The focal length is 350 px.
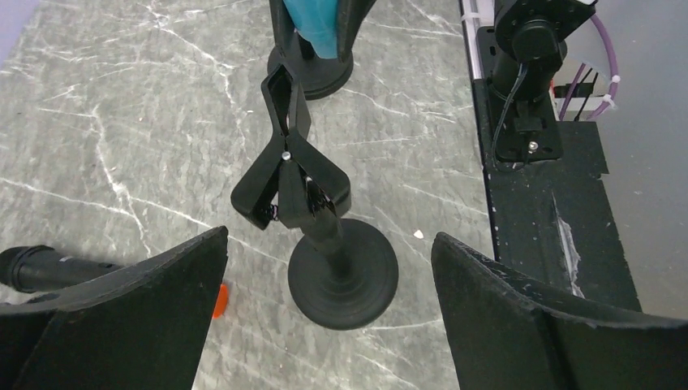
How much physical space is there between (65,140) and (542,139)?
0.600 m

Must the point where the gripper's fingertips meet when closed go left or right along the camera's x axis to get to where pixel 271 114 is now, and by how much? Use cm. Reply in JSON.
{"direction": "left", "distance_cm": 2.7}

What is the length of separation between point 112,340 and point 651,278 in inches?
16.33

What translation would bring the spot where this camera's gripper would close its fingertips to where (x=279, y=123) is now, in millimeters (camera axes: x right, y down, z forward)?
(-23, -51, 10)

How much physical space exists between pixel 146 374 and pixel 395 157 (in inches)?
13.58

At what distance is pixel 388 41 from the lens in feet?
1.570

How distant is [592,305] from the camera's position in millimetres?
77

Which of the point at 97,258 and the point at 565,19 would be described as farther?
the point at 97,258

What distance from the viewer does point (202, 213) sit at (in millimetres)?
400

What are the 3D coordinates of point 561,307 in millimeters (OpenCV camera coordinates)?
(46, 23, 72)

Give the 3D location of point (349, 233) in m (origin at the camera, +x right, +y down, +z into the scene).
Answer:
(0.006, 0.037, 0.362)

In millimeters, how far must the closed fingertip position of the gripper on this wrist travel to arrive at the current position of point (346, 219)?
223

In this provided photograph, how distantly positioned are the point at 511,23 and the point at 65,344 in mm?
364

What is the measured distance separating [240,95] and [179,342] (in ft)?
1.350

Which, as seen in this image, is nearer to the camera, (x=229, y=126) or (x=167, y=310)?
(x=167, y=310)

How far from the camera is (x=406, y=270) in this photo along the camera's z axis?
349 millimetres

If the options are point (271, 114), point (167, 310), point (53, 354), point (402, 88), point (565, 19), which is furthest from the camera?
point (402, 88)

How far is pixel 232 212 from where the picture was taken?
1.300ft

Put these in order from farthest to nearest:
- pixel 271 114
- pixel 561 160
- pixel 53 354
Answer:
pixel 561 160 > pixel 271 114 > pixel 53 354

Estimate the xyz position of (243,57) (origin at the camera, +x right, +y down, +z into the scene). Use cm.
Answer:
(-14.1, -19.9, 49.6)

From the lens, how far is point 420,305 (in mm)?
334

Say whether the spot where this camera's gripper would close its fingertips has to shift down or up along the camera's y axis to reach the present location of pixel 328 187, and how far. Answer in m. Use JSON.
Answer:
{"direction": "up", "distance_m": 0.022}

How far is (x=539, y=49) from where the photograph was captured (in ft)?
1.014

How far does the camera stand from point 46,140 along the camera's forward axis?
1.545ft

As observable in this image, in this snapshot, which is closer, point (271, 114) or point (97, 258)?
point (271, 114)

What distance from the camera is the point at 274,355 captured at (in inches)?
12.97

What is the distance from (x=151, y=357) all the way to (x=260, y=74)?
0.445 m
